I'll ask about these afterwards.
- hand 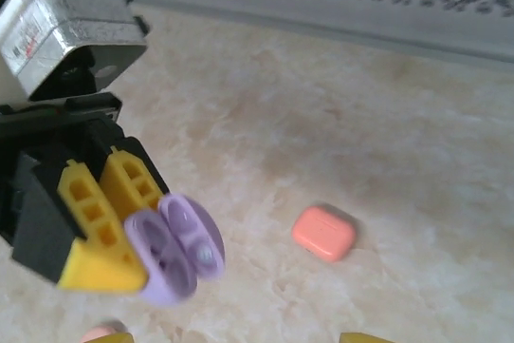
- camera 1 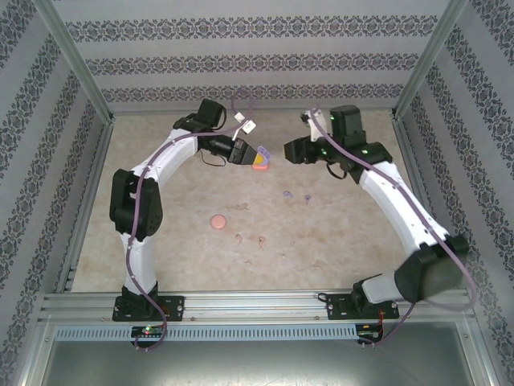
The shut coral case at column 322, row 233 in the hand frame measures 2.3in across.
